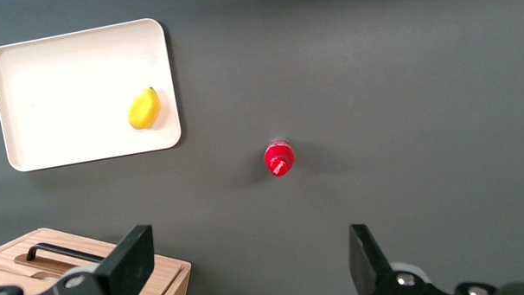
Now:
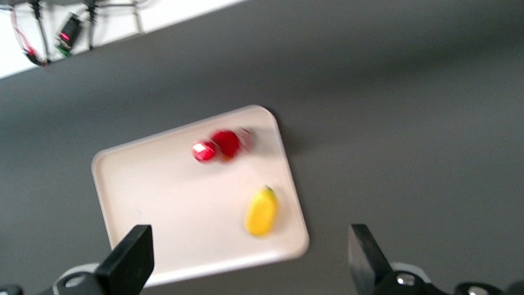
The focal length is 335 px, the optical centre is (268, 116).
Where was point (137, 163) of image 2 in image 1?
[35, 60]
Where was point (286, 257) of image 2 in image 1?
[160, 147]
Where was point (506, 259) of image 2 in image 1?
[333, 159]
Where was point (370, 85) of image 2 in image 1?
[245, 11]
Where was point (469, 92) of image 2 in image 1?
[321, 26]
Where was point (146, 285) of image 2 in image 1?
[35, 171]
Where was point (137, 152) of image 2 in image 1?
[36, 50]
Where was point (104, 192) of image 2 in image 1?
out of view
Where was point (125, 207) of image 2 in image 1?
[20, 99]
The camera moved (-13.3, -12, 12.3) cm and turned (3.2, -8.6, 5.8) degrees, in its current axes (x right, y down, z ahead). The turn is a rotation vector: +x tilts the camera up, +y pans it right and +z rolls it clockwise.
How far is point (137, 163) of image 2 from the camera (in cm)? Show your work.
Match in image 1: (35, 60)
Lens distortion: small
Without the rotation = (35, 60) rotated by (-3.2, 8.6, -5.8) degrees = (101, 102)
Shift in y = 102 − 163 = -61 px
Pixels from centre = 102 − 116 = -14 px
Depth = (focal length × move down − pixels from centre × move ahead) ÷ shift = (335 × (-12) − (-14) × 12.3) ÷ (-61) = (-4020 − (-172.2)) ÷ (-61) = -3847.8 ÷ (-61) = 63.1 cm
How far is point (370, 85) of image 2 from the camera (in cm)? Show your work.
Match in image 1: (245, 11)
Lens distortion: small
Without the rotation = (245, 11) rotated by (-3.2, 8.6, -5.8) degrees = (286, 32)
Shift in x = 286 − 370 = -84 px
Pixels from centre = 286 − 268 = 18 px
Depth = (focal length × move right − pixels from centre × move ahead) ÷ shift = (335 × (-13.3) − 18 × 12.3) ÷ (-84) = (-4455.5 − 221.4) ÷ (-84) = -4676.9 ÷ (-84) = 55.7 cm
